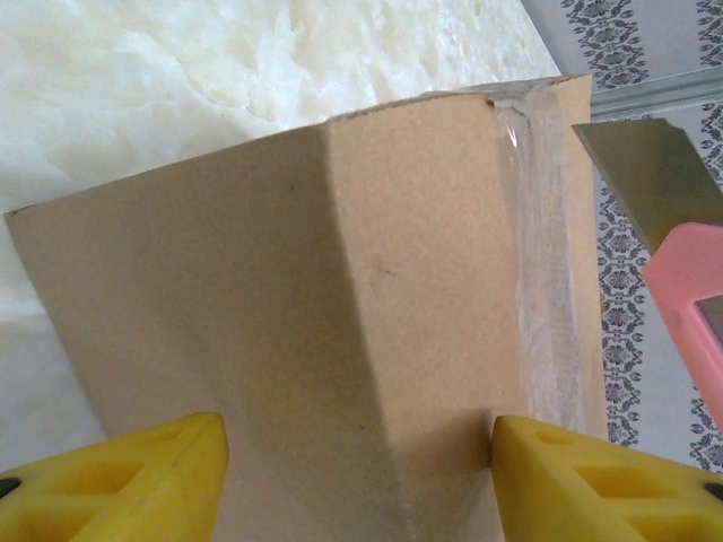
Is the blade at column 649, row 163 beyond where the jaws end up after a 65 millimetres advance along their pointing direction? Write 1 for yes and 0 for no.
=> 0
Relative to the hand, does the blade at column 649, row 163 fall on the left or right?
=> right
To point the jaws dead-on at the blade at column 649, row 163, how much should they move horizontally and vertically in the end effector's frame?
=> right by 67 millimetres / up by 51 millimetres
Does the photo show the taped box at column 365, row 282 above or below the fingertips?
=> above
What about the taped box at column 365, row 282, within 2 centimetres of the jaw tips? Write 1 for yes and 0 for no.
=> 0
